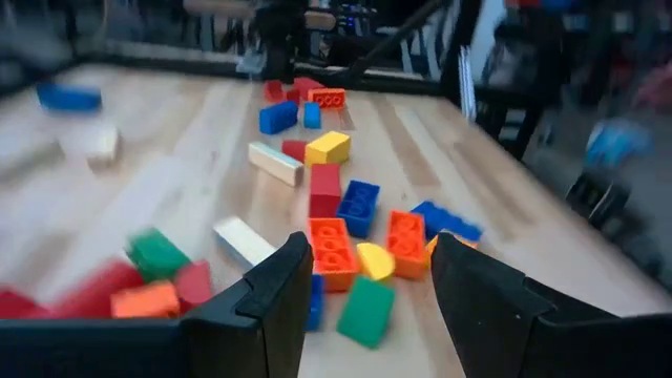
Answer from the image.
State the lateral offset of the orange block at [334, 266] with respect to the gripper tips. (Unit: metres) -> left 0.014 m
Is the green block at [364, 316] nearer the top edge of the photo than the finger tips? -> no
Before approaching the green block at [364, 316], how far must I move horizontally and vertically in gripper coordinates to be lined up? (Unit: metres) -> right 0.006 m; down 0.093 m
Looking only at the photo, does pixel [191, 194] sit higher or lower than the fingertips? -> higher
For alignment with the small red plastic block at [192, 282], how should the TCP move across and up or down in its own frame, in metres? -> left 0.095 m; down 0.061 m
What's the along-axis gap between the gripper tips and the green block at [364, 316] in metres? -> 0.079 m
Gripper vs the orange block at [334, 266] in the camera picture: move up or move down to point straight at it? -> down
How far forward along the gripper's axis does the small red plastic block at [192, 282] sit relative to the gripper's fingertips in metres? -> 0.069 m
